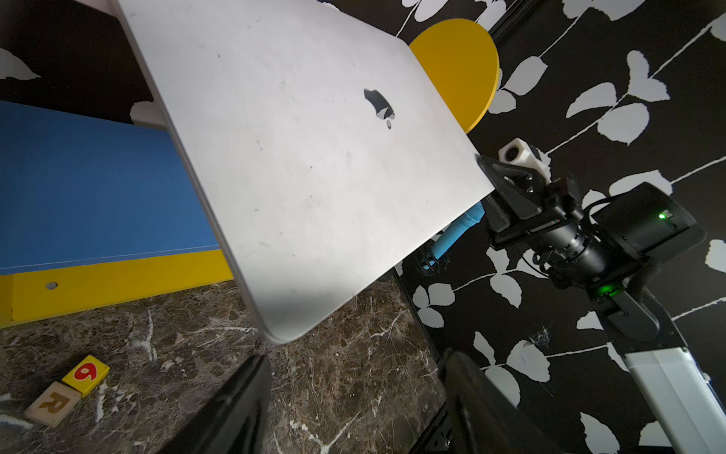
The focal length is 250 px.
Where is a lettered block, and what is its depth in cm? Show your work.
Location: (89, 372)
Endpoints: (77, 365), (96, 385)
Size in pixels = √((96 - 77)² + (385 - 365)²) = 28 px
True size ≈ 3.1 cm
Distance = focal length · true size / size in pixels = 250 · 3.1 / 28 = 27.7 cm
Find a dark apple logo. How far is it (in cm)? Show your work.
Location: (384, 111)
Endpoints: (366, 89), (390, 119)
Size in pixels = √((390 - 366)² + (119 - 89)²) = 38 px
True size ≈ 3.0 cm
Distance = focal length · true size / size in pixels = 250 · 3.0 / 38 = 19.7 cm
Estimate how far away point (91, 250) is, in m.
0.273
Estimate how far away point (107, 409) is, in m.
0.315
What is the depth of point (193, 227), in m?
0.357
